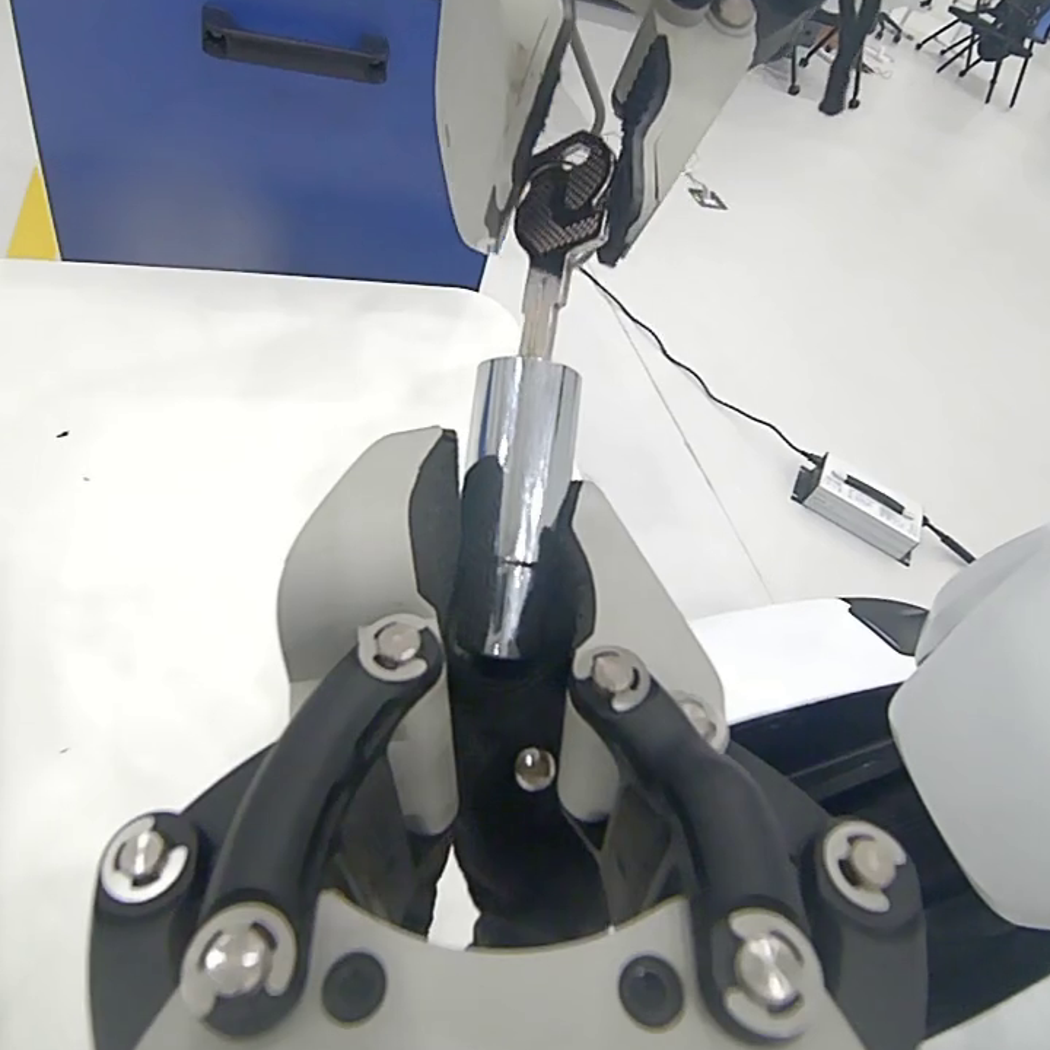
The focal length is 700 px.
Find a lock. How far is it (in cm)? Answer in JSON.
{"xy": [527, 445], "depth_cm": 11.1}
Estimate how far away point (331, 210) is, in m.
0.640
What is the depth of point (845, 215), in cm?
278.0
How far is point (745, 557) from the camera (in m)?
1.411
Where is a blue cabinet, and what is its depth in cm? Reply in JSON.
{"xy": [199, 80], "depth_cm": 53.8}
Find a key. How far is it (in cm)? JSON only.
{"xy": [563, 203], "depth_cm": 11.7}
